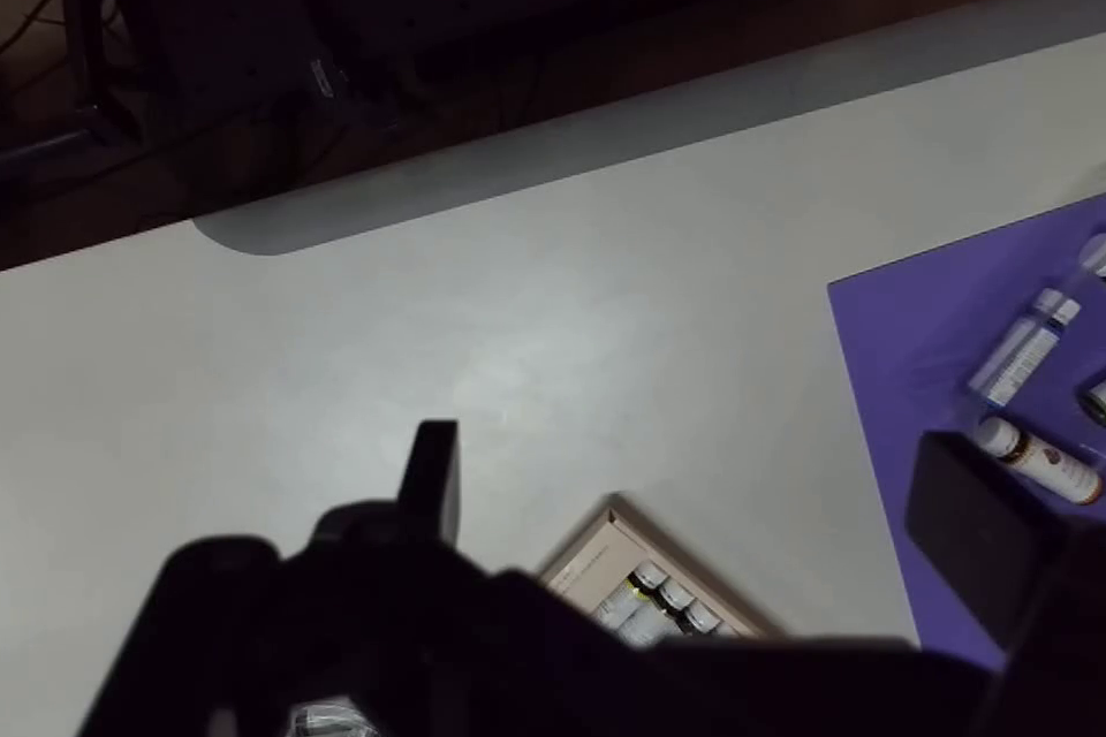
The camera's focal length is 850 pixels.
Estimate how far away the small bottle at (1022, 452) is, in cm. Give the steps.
True size ≈ 8.2 cm
Edge pixels: (977, 427), (1099, 494)
Apparent size = √((1099 − 977)² + (494 − 427)²) = 139 px
Depth = focal length × true size ÷ apparent size = 850 × 8.2 ÷ 139 = 50.1 cm
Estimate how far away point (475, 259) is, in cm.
52.3
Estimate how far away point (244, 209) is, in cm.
53.0
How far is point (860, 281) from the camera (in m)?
0.517
